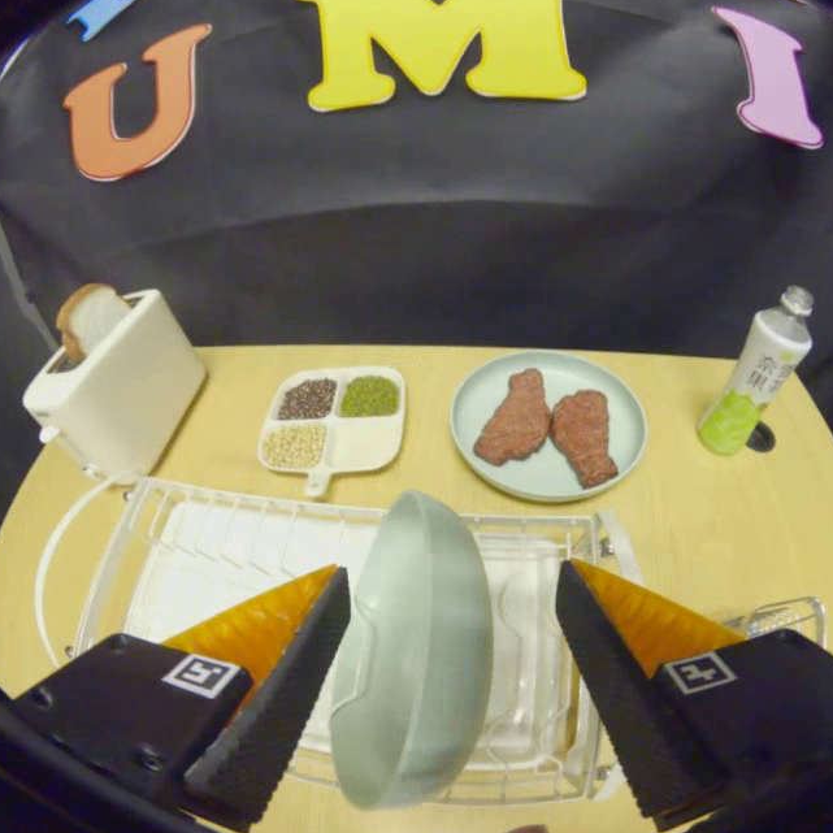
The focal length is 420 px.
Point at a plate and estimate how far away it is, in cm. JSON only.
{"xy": [538, 477], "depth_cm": 39.2}
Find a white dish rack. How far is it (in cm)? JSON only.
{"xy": [209, 545], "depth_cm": 32.6}
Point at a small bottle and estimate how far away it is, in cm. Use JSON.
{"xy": [781, 341], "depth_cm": 27.4}
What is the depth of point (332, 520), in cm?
35.3
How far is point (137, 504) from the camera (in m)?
0.295
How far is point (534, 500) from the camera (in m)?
0.376
